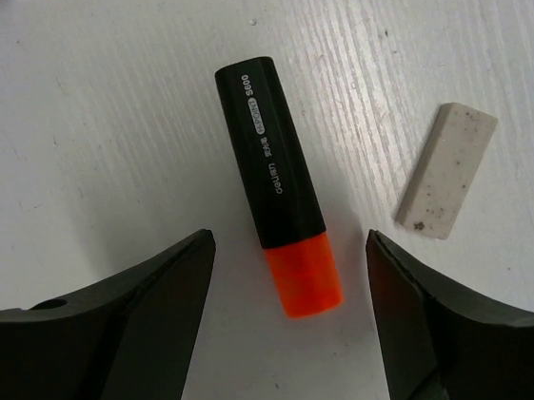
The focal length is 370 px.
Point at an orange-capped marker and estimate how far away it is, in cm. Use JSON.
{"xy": [280, 192], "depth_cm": 14.5}
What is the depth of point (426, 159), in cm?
15.4
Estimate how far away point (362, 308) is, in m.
0.17
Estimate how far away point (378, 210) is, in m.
0.16
